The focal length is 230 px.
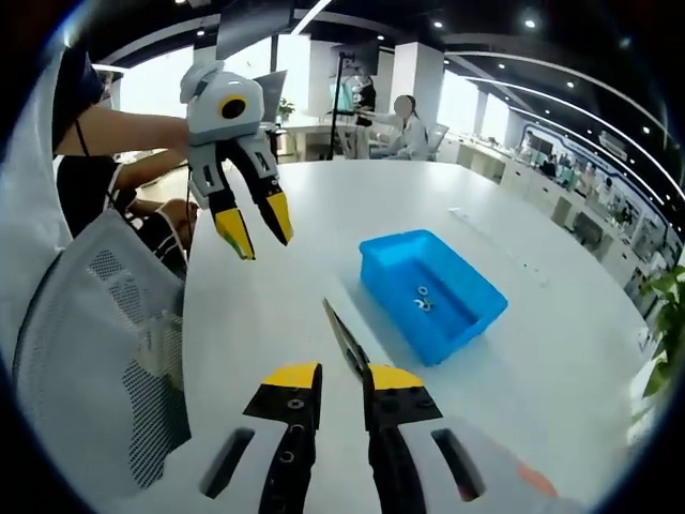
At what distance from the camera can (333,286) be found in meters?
0.29

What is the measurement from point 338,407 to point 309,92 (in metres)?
4.35

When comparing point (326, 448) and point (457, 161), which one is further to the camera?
point (457, 161)

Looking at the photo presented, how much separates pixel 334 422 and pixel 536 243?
64.0 centimetres

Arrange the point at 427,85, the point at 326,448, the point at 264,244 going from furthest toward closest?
the point at 427,85
the point at 264,244
the point at 326,448

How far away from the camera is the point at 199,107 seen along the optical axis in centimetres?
13.3

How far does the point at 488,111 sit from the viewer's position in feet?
12.00

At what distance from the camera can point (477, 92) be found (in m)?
3.40

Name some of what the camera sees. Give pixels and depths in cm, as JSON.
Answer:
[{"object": "tweezers", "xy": [345, 333], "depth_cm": 23.7}]

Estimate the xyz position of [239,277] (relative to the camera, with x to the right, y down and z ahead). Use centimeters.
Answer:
(-14.5, 2.1, 28.8)

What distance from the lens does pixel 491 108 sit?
141.79 inches

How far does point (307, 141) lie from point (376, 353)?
9.747 ft

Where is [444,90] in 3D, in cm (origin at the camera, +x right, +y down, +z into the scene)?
(199.6, -343.5, 323.6)

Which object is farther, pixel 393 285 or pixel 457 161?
pixel 457 161

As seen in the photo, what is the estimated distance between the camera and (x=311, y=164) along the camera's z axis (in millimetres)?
729

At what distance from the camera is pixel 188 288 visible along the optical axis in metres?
0.26

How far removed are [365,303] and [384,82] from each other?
15.282ft

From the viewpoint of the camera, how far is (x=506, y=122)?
3763 mm
